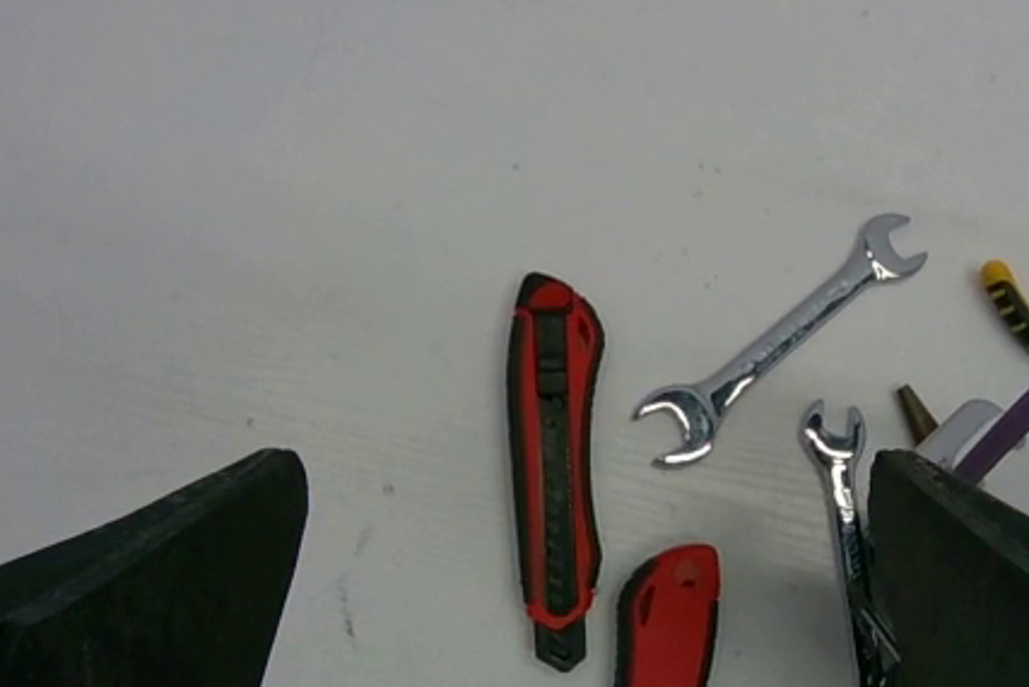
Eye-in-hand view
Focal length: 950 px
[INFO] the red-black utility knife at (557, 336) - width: 1 in
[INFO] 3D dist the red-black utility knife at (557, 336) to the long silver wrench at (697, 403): 3 in
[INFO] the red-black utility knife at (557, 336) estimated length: 6 in
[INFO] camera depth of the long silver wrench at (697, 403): 16 in
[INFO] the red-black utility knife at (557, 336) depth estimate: 15 in
